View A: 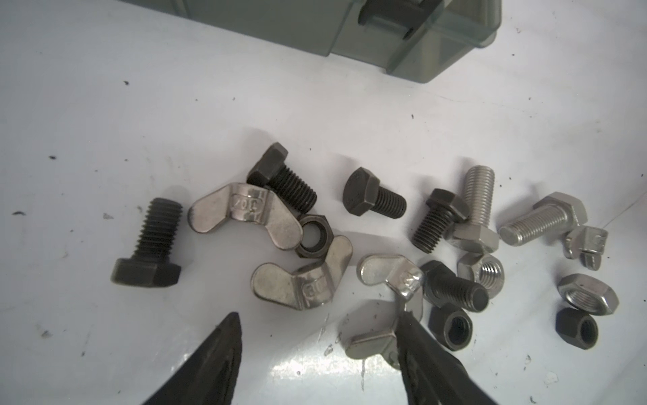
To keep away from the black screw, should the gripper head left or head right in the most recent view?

right

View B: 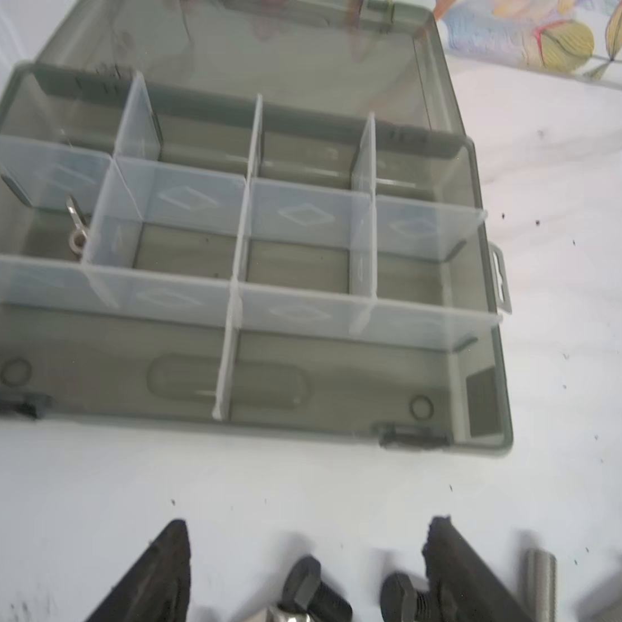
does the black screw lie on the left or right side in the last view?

right

